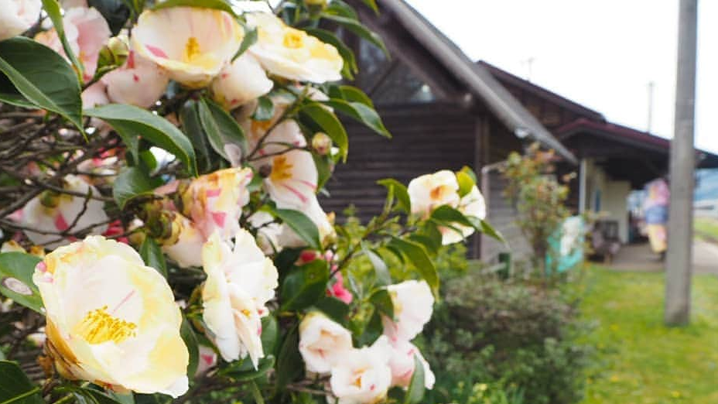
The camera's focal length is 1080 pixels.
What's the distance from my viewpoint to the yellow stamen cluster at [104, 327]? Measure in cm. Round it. Approximately 54 centimeters.
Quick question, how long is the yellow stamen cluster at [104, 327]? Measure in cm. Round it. Estimated 3 centimeters.
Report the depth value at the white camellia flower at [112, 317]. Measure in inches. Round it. The camera is 21 inches from the white camellia flower at [112, 317].
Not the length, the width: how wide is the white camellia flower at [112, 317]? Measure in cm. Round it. Roughly 9 centimeters.
